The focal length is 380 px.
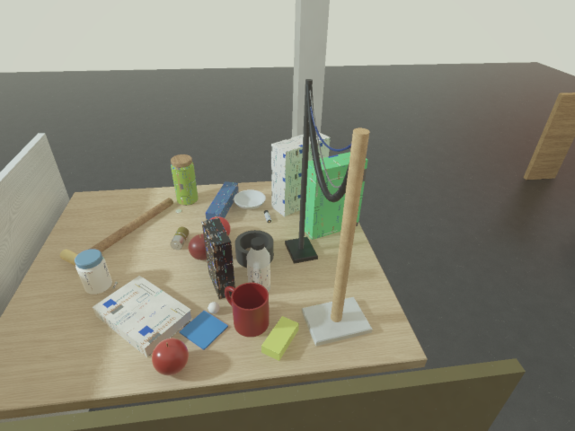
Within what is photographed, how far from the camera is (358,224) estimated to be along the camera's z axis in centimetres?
112.1

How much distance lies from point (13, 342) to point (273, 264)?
1.891ft

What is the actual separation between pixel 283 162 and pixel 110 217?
543mm

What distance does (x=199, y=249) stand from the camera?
951 mm

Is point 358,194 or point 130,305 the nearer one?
point 358,194

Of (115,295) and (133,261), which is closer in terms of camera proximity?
(115,295)

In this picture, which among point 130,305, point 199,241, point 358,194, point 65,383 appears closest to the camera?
point 358,194

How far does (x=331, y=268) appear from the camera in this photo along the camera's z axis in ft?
3.190

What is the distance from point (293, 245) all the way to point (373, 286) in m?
0.234

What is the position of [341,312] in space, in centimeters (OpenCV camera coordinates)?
(11.4, 20.2, 80.1)

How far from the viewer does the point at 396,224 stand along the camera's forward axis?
2232 mm

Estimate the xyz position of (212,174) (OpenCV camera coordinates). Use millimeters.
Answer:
(-525, -286, 2677)

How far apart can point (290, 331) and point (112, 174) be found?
2292 mm

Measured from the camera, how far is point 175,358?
0.696 metres

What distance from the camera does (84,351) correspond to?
76.4 centimetres

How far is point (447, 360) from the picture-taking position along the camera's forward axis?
4.904ft

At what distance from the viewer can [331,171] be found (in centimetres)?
96.6

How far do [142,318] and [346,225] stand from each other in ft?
1.534

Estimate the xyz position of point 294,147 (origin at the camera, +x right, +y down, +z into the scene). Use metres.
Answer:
(0.019, -0.187, 1.056)

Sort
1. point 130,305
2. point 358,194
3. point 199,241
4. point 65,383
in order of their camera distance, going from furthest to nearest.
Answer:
1. point 199,241
2. point 130,305
3. point 65,383
4. point 358,194

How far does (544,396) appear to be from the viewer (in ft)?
4.529

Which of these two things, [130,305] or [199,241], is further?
[199,241]

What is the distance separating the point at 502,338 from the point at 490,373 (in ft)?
4.214
